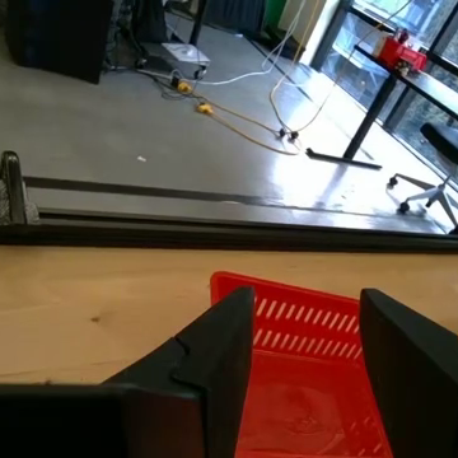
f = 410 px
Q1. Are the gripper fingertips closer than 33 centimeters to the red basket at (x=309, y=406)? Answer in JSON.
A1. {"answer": true}

